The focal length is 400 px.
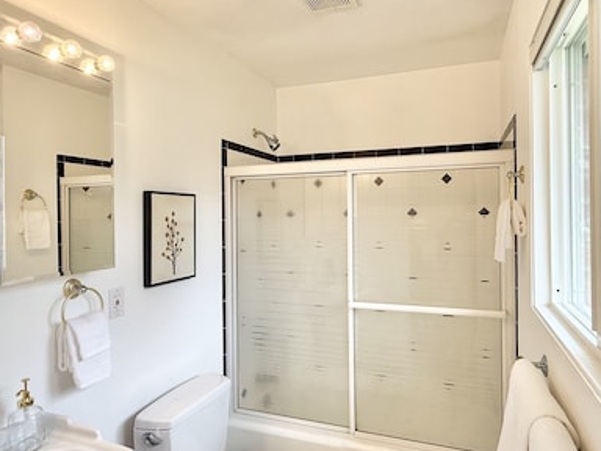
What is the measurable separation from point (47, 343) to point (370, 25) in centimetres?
199

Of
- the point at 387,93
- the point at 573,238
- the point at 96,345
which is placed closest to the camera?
the point at 573,238

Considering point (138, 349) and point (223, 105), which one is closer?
point (138, 349)

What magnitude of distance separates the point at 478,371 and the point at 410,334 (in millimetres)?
385

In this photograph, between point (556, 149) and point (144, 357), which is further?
point (144, 357)

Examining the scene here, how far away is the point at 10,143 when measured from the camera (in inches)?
52.0

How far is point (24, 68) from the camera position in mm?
1370

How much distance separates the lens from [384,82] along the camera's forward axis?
2.71m

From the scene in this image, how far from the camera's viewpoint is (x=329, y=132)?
2881mm

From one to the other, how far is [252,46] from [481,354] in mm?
2130

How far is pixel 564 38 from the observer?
3.85ft

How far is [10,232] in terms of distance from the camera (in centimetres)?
132

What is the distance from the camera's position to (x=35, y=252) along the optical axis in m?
1.39

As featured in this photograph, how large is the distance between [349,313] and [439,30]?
1639 mm

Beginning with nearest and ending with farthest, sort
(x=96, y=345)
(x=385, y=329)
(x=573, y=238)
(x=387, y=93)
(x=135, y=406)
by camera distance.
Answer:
1. (x=573, y=238)
2. (x=96, y=345)
3. (x=135, y=406)
4. (x=385, y=329)
5. (x=387, y=93)

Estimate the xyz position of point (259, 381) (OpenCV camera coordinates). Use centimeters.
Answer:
(-25, 98, 256)

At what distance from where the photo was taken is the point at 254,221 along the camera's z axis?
2540 mm

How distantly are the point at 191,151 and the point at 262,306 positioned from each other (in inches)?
41.1

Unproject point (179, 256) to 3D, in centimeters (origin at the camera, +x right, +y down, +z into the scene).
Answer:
(-60, 15, 202)

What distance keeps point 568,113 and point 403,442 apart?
1.81 m

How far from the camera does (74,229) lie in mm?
1528

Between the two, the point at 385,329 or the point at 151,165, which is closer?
the point at 151,165

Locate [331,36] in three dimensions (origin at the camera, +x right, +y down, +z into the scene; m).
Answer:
(0.18, -1.04, 2.16)
